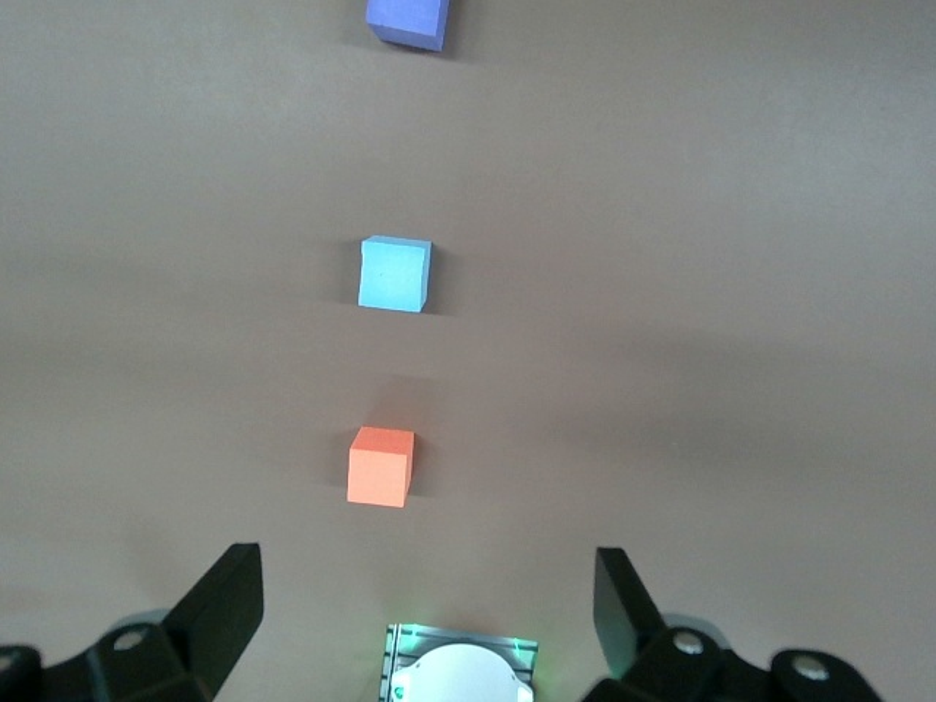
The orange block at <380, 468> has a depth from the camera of 58.9 cm.
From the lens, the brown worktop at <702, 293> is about 58.6 cm away.
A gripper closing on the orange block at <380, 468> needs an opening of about 6.5 cm.
